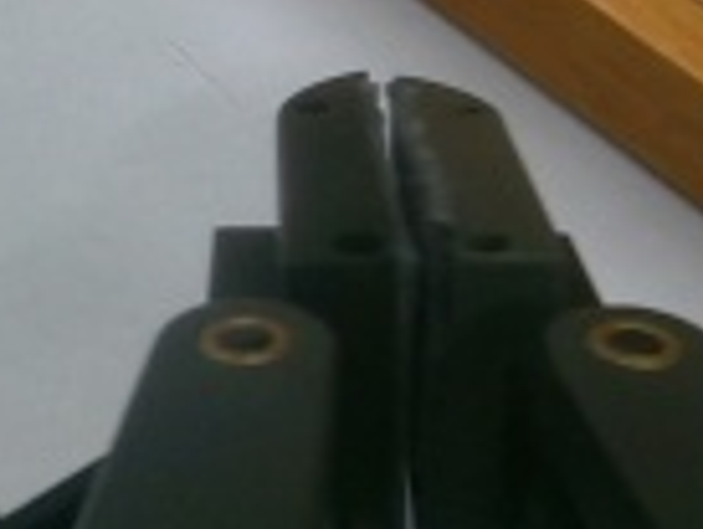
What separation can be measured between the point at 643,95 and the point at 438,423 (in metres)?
0.063

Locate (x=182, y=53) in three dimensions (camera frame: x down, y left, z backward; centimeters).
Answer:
(-2.7, 2.2, -14.1)

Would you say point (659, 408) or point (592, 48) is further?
point (592, 48)

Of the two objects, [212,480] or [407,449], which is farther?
[407,449]

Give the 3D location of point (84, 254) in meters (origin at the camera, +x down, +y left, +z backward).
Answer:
(-0.001, 0.031, -0.129)

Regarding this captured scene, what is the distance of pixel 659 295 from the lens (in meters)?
0.135

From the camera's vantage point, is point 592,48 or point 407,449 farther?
point 592,48

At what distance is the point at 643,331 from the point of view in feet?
0.251

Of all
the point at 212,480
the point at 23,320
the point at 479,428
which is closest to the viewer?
the point at 212,480

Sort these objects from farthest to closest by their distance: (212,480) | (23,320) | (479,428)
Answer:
(23,320) → (479,428) → (212,480)

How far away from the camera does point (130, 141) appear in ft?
0.444

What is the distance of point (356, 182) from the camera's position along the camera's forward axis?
9.2 centimetres

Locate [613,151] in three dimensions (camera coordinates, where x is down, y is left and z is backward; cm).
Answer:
(-1.4, -3.3, -14.2)

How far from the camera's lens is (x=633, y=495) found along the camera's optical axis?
0.206 feet

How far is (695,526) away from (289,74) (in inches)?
3.69

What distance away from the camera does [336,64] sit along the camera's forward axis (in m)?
0.143

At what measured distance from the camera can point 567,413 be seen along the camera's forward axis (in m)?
0.071

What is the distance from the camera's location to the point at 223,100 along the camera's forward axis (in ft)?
0.457

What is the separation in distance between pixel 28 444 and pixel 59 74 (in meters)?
0.047

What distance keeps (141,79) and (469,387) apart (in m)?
0.074

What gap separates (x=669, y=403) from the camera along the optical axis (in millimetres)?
70
